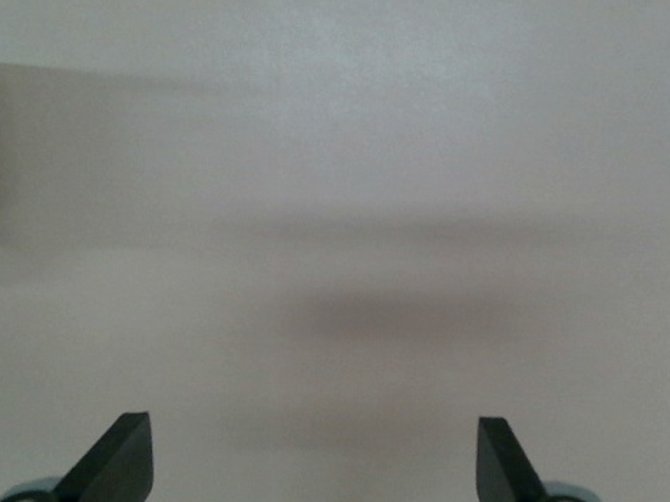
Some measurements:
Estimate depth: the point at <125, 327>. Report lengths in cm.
60.3 centimetres

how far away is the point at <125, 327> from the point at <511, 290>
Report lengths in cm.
40.7 centimetres

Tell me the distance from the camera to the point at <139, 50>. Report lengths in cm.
54.0 centimetres

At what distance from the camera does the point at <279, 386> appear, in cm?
60.4 centimetres

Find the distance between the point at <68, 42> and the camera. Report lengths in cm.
54.4 centimetres

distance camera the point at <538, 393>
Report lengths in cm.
58.3 centimetres

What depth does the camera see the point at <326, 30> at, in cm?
52.2 centimetres

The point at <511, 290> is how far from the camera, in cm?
56.1 centimetres

